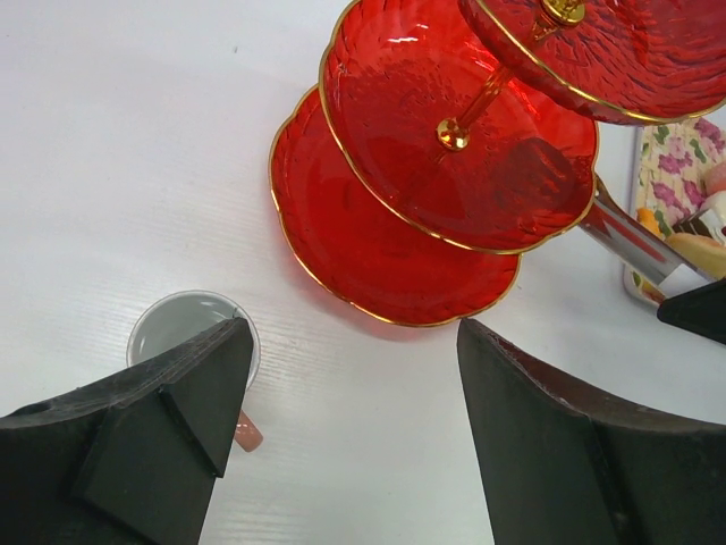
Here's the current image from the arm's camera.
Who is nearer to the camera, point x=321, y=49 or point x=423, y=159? point x=423, y=159
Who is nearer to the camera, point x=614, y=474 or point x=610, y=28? point x=614, y=474
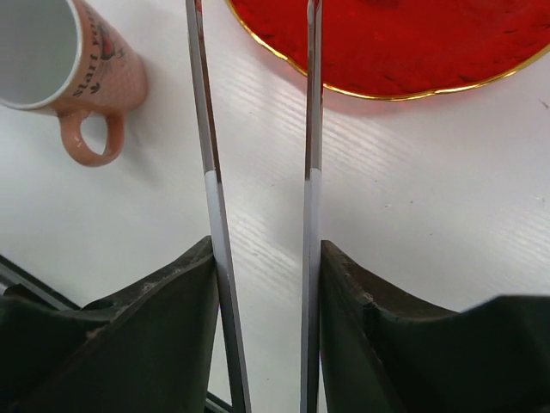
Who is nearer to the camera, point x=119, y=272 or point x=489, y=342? point x=489, y=342
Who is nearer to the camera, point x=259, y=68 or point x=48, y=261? point x=259, y=68
